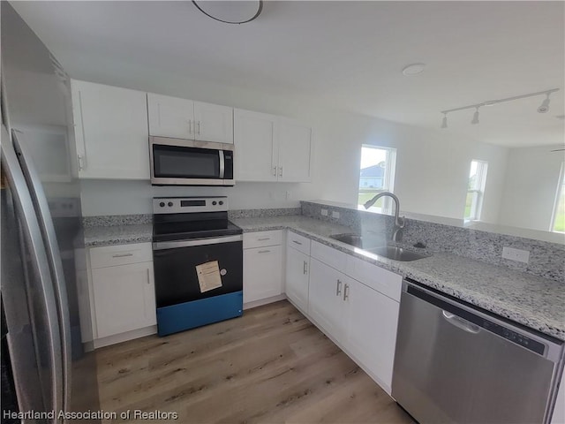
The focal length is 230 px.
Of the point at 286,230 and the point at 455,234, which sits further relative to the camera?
the point at 286,230

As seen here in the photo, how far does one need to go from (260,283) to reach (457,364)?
66.5 inches

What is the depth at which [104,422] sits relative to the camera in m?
1.33

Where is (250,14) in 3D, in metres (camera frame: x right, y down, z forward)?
(-0.19, -1.17, 1.39)

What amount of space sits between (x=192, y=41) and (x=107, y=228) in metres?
1.73

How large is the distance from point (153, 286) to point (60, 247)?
1.35 meters

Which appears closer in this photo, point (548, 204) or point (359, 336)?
point (359, 336)

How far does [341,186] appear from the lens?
12.0ft

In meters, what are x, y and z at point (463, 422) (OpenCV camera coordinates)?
(0.85, 0.99, 1.11)

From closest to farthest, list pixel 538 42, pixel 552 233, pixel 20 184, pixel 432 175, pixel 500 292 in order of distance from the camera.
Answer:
1. pixel 20 184
2. pixel 500 292
3. pixel 552 233
4. pixel 538 42
5. pixel 432 175

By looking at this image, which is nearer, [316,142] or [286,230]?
[286,230]

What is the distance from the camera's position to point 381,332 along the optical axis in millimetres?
1492

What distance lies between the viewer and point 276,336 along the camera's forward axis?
2059mm

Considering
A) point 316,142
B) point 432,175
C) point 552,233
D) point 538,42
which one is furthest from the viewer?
point 432,175

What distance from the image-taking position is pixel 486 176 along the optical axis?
5.83 meters

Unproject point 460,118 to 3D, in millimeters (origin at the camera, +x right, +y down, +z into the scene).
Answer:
(2755, -1442, 3631)

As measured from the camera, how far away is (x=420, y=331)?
1263mm

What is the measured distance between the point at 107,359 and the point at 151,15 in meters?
2.43

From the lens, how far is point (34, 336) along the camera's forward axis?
24.1 inches

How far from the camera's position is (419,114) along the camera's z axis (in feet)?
11.5

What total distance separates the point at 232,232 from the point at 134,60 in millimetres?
1775

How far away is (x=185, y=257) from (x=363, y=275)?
1415mm

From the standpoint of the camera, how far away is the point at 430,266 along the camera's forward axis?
4.48 feet
